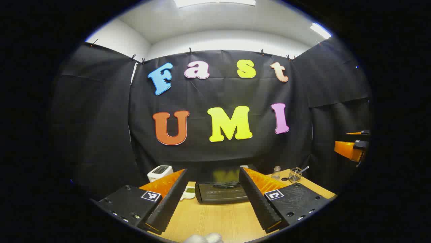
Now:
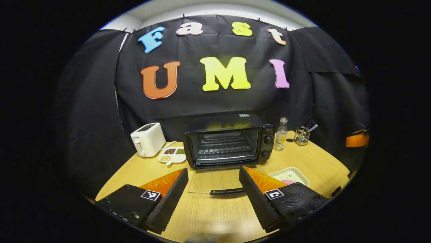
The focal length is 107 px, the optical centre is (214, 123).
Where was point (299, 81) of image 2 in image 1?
[299, 120]
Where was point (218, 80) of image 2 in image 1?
[223, 132]
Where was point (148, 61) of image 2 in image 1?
[160, 104]
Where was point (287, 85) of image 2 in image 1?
[286, 130]
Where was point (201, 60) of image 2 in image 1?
[208, 111]
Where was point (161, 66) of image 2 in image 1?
[172, 113]
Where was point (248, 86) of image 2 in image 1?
[250, 136]
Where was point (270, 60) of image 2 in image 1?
[271, 106]
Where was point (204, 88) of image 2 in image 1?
[210, 139]
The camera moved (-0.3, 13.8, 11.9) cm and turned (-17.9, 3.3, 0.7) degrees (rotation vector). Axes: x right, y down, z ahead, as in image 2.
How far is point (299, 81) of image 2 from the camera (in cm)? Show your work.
Match in image 1: (299, 120)
Lens distortion: too large to triangulate
Estimated depth ~ 65.3 cm
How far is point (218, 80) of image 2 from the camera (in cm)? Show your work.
Match in image 1: (223, 132)
Lens distortion: too large to triangulate
Estimated depth ~ 66.3 cm
